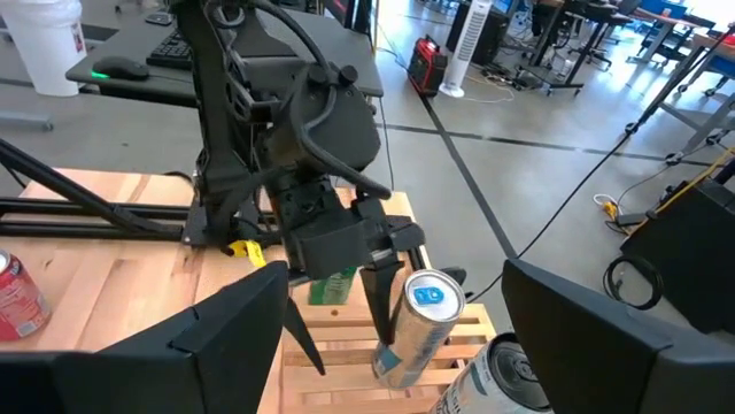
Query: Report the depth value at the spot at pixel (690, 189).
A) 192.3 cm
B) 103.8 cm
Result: A)
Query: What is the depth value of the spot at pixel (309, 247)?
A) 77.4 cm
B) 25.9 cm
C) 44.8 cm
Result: B)
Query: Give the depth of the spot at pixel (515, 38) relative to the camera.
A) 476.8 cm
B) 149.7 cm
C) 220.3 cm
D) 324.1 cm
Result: A)
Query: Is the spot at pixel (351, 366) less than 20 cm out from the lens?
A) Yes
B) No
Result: B)
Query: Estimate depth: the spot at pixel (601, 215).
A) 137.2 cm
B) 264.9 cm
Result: B)
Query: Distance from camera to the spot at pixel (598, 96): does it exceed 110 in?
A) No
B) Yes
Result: B)
